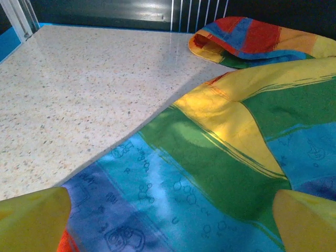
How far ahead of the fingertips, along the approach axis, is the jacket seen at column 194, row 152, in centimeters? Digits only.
11.1

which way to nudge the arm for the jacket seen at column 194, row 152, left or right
right

